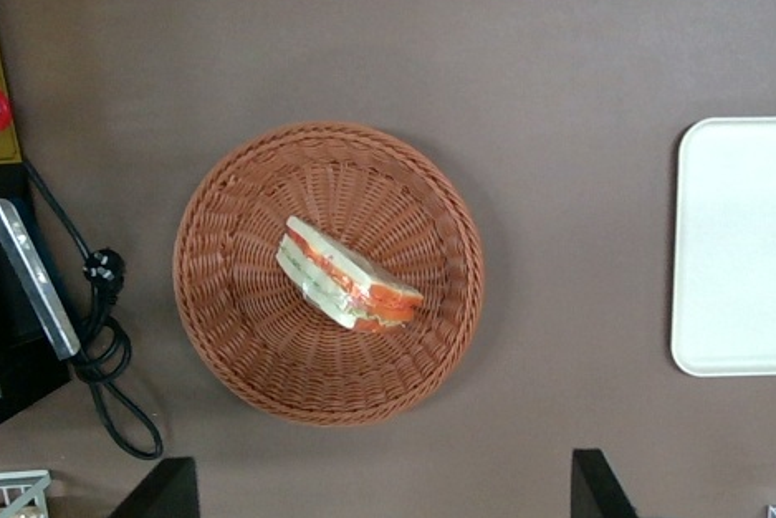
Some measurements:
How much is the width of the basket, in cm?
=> 29.0
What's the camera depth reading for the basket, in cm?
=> 63.6
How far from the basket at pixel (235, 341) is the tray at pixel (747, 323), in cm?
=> 52.3
